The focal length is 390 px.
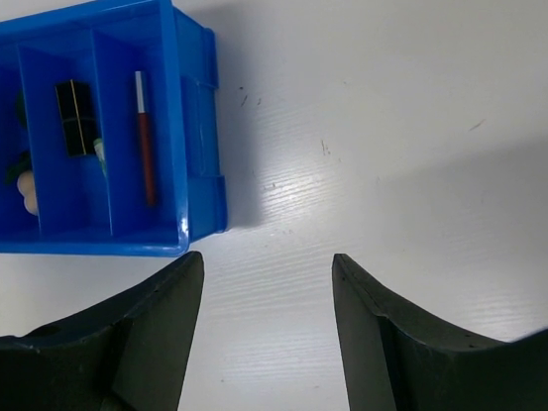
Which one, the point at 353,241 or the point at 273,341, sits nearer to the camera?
the point at 353,241

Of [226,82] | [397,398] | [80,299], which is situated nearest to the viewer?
[397,398]

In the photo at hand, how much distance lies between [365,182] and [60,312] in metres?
0.379

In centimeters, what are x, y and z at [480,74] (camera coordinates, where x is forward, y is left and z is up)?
(29.4, -15.8, 10.0)

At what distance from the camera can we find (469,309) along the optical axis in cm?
31.6

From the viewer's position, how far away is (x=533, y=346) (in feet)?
0.117

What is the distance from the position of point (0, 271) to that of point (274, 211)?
36.5 centimetres

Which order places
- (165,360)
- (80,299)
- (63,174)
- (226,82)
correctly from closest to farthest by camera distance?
(165,360)
(226,82)
(63,174)
(80,299)

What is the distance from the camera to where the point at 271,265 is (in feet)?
1.200

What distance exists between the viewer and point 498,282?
307 mm

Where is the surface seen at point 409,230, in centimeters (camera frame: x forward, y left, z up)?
(32.3, -11.4, -2.1)

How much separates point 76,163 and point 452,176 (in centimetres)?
36.3

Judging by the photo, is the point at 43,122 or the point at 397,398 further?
the point at 43,122

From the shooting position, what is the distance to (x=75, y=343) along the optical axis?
2.51 inches

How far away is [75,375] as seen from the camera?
2.38 inches

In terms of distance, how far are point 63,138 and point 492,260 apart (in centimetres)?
41.1

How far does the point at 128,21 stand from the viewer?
31.6 cm

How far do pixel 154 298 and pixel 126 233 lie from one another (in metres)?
0.282

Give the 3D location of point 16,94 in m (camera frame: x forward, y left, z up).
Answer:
(0.428, 0.282, 0.121)

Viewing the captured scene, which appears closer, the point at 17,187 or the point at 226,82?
the point at 226,82

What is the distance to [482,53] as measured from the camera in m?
0.292

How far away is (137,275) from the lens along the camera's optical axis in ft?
1.360
